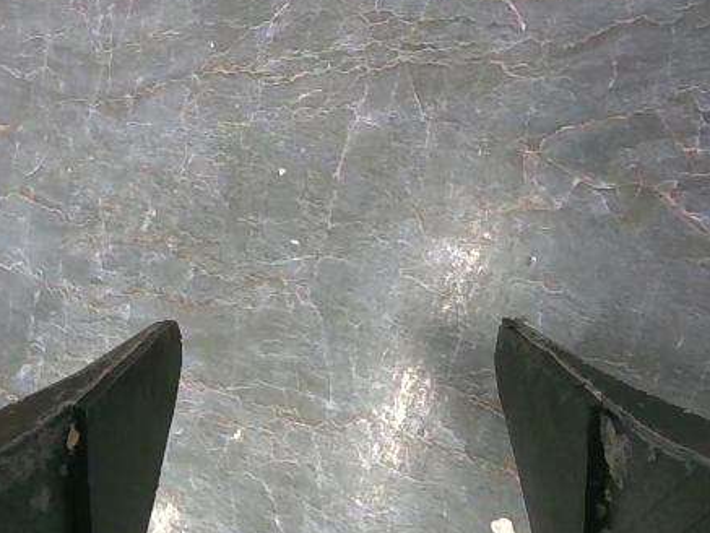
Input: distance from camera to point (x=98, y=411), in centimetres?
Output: 10.0 centimetres
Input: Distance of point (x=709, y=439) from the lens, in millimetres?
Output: 81 millimetres
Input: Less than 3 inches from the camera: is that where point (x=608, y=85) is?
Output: No
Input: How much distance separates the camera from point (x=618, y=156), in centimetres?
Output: 17.3 centimetres
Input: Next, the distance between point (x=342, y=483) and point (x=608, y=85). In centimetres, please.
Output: 14.6 centimetres
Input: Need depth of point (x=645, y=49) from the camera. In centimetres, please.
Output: 17.1 centimetres
